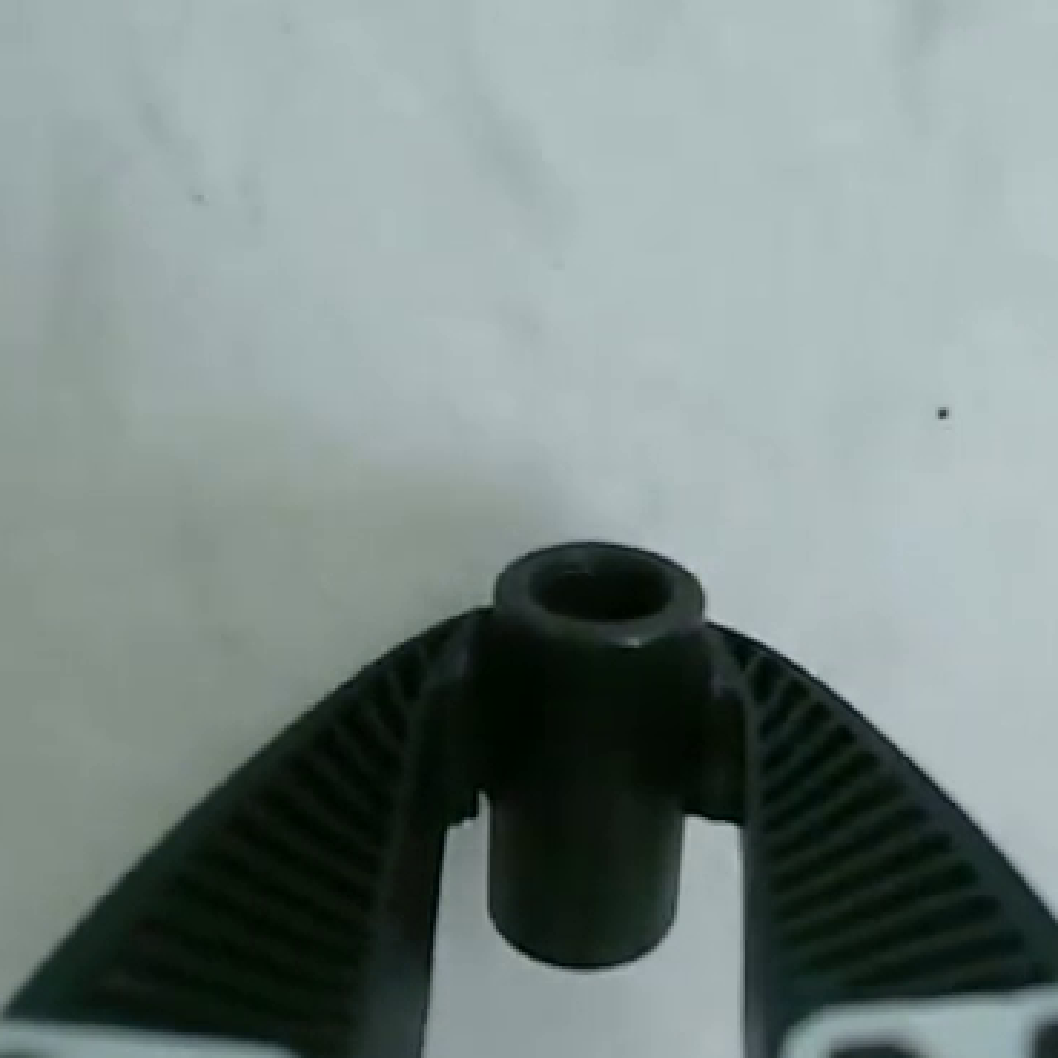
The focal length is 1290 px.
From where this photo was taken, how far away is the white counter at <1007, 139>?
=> Close to 0.154m.
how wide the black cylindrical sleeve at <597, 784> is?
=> Something like 0.020m.
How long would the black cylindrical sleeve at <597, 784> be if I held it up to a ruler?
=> 0.042m or so.
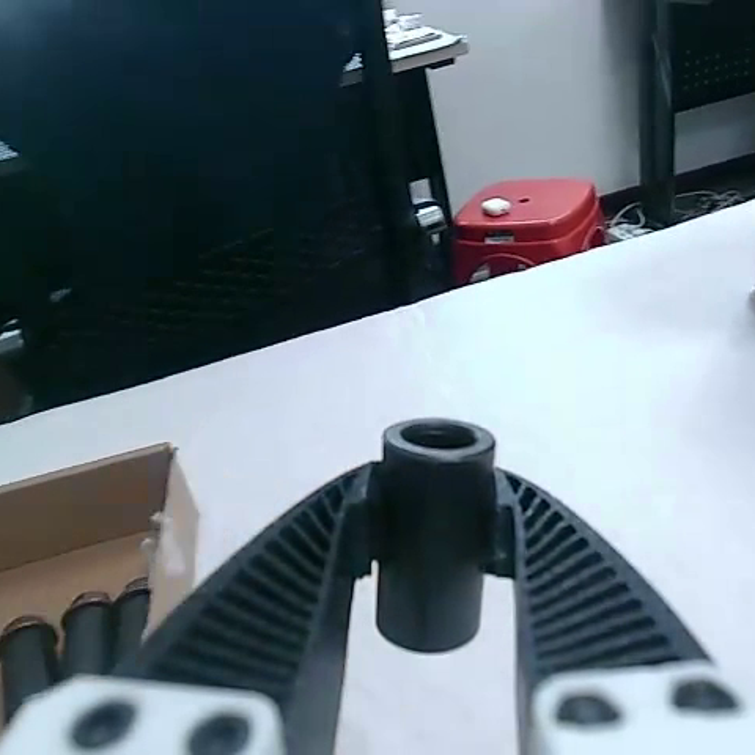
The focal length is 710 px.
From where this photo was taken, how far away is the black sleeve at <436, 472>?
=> Close to 0.117m.
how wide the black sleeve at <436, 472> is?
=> Something like 0.021m.
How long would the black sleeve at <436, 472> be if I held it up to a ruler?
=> 0.042m or so.
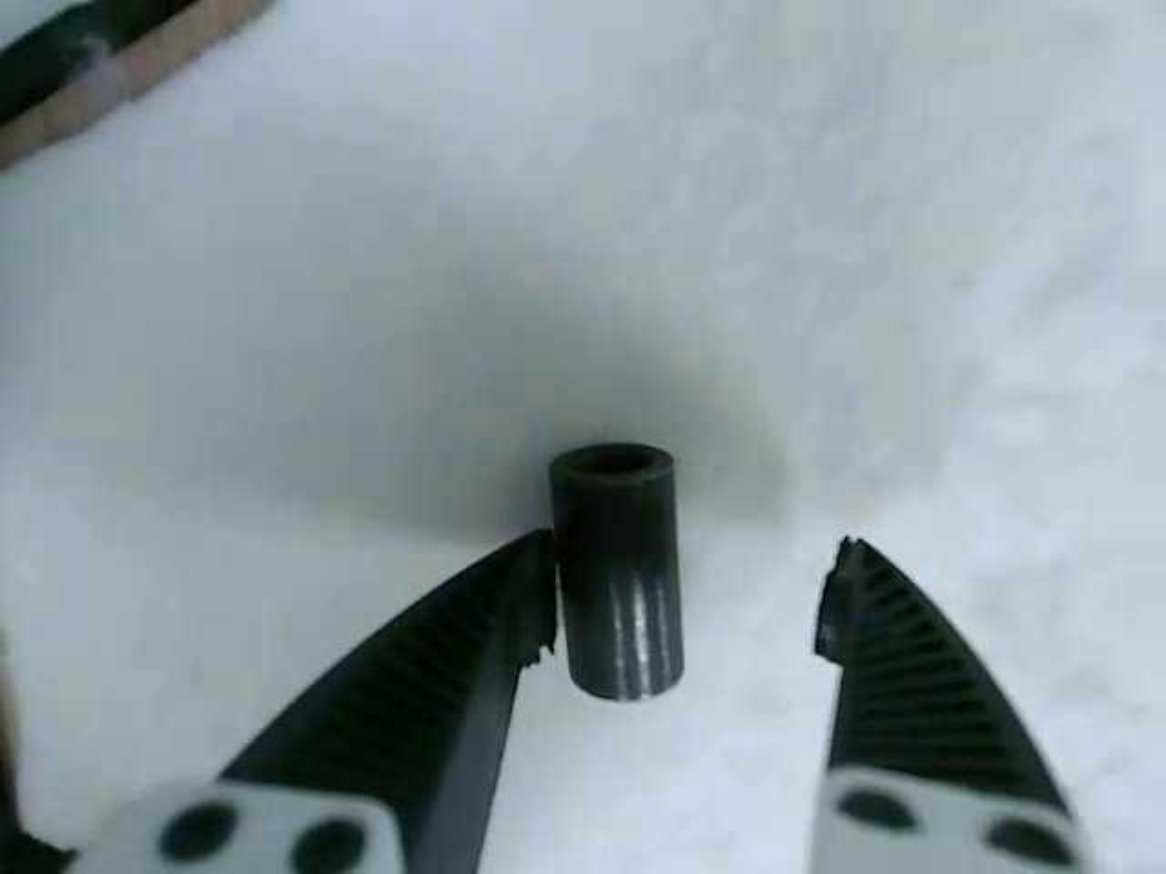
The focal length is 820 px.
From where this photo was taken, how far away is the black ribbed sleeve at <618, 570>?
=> Close to 0.122m.
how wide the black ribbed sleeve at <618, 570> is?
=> Something like 0.019m.
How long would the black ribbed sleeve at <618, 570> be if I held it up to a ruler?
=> 0.040m or so.
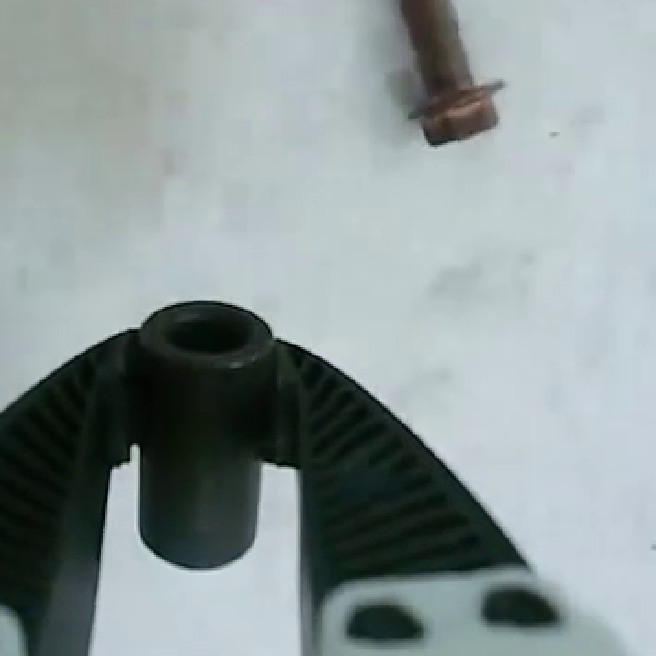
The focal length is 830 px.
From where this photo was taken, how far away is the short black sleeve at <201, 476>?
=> Close to 0.120m.
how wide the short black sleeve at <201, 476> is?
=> Something like 0.019m.
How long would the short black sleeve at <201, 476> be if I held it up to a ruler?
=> 0.040m or so.
